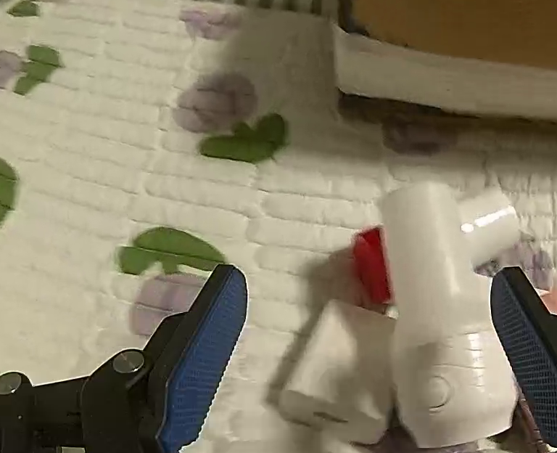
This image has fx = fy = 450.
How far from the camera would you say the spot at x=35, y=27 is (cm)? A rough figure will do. It's roughly 27 centimetres from the lens.
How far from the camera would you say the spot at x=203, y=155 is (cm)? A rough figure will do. It's roughly 24 centimetres from the lens.
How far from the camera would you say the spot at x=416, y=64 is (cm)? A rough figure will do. It's roughly 19 centimetres from the lens.
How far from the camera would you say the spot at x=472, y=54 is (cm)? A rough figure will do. It's roughly 17 centimetres from the lens.
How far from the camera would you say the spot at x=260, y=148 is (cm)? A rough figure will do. It's roughly 24 centimetres from the lens.
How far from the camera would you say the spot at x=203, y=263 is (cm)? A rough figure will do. It's roughly 21 centimetres from the lens.
